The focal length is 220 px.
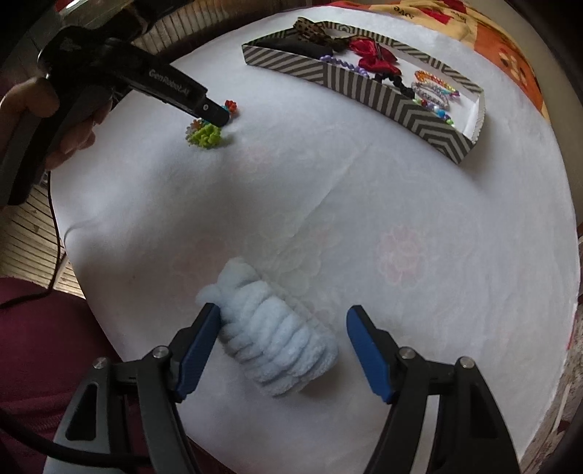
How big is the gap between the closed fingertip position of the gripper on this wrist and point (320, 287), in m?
0.03

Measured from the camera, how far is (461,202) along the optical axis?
15.3 cm

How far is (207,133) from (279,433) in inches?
10.06

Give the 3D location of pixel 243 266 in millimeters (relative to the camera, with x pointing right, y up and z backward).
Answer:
(-22, -10, -124)

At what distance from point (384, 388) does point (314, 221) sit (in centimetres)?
11.9

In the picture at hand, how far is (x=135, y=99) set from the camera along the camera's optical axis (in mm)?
265

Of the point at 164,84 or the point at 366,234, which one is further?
the point at 366,234

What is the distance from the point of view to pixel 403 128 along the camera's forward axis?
0.18m

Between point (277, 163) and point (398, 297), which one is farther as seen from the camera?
point (277, 163)

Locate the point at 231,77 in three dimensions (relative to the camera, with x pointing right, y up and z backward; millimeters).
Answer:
(-70, 241, -239)

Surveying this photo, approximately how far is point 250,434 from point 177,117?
1.069ft

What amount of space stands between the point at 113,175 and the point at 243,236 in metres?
0.20

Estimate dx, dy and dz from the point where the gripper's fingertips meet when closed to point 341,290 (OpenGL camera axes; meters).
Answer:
(0.038, 0.009, -0.012)

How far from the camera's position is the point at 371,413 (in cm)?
11.2

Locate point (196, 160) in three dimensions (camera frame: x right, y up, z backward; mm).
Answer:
(-80, 84, -189)

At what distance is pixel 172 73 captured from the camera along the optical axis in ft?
0.29

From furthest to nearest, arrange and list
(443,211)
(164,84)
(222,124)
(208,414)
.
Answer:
(222,124) → (443,211) → (208,414) → (164,84)

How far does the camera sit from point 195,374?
0.07m

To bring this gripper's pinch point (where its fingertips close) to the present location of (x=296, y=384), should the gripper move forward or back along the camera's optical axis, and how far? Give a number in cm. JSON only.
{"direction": "back", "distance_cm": 3.0}

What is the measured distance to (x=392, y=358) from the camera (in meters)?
0.07

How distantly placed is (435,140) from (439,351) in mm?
193

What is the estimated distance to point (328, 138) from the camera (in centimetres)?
18.3

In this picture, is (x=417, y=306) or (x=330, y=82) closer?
(x=417, y=306)

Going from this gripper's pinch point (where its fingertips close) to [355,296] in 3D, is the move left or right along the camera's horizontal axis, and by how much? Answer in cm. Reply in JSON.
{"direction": "right", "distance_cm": 4.8}

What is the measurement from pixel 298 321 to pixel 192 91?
15.0 cm

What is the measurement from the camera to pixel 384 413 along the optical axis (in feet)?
0.36

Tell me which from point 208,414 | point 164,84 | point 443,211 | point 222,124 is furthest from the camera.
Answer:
point 222,124
